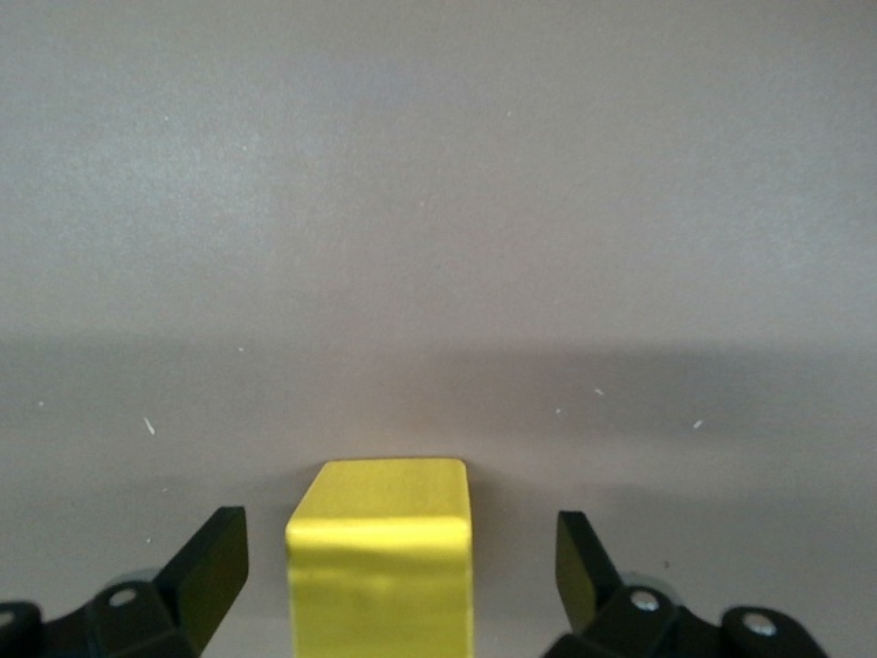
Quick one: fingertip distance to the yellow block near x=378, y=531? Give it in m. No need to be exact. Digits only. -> 0.02
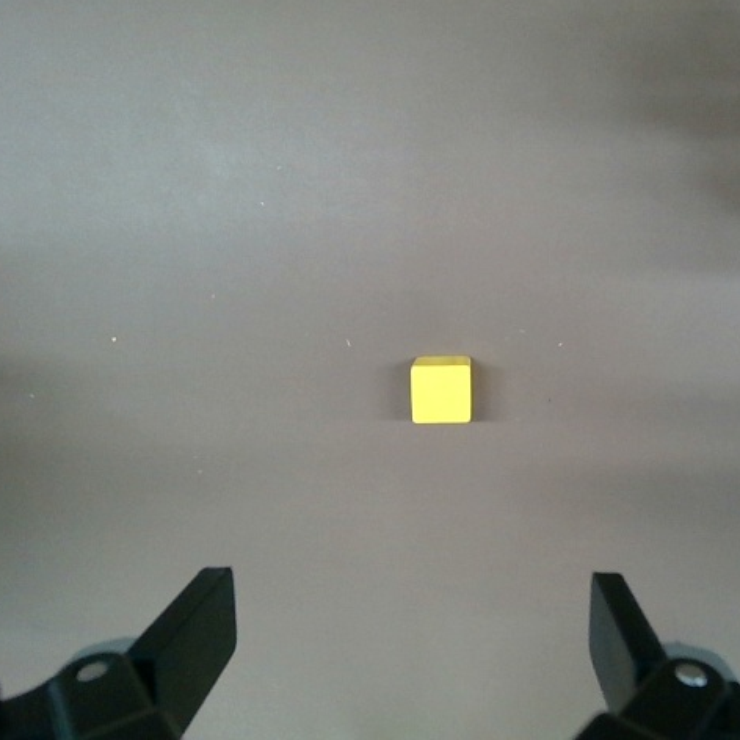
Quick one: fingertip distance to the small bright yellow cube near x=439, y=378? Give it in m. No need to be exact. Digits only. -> 0.35
